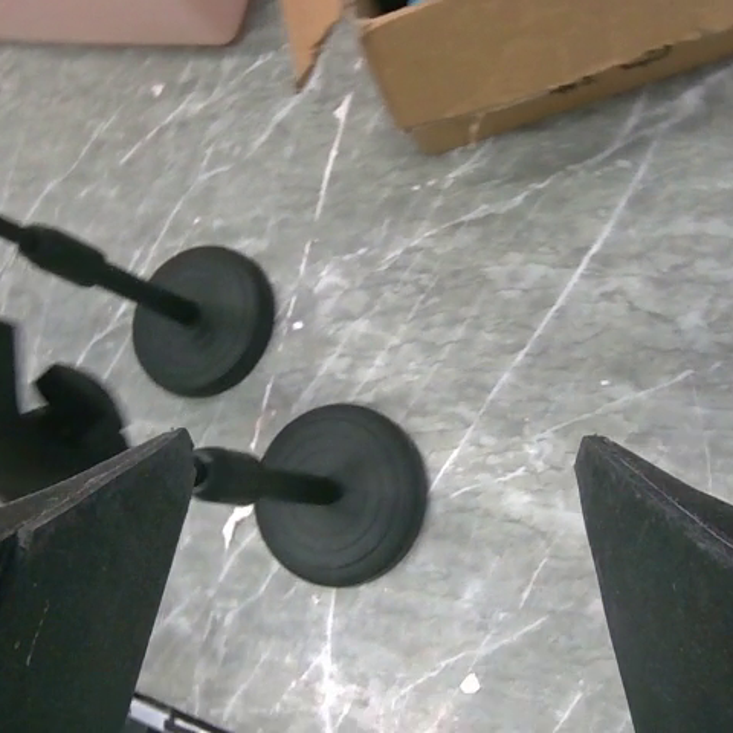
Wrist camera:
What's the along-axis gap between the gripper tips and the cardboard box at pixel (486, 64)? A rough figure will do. Something like 25 centimetres.
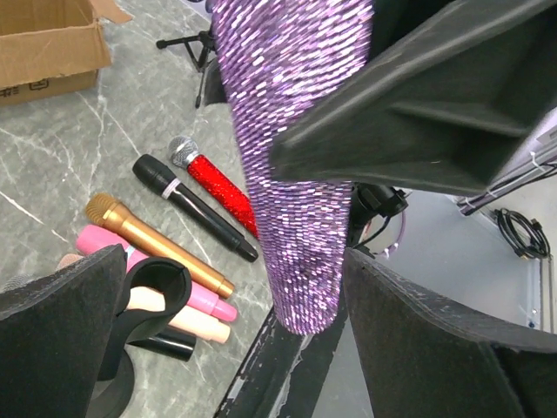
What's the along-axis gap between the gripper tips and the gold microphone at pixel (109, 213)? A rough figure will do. Something like 23 centimetres.
